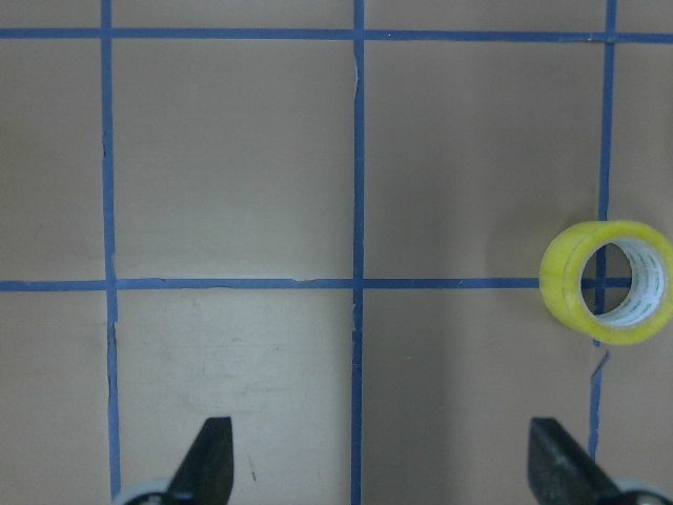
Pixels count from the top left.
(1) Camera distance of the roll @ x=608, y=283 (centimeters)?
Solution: about 49.2cm
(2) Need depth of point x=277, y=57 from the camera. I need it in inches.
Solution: about 18.4in
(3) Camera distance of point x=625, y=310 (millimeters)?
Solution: about 476mm
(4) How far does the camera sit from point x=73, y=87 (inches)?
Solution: about 18.3in
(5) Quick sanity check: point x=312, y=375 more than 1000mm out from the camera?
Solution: no
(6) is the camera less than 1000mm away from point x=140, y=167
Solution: yes
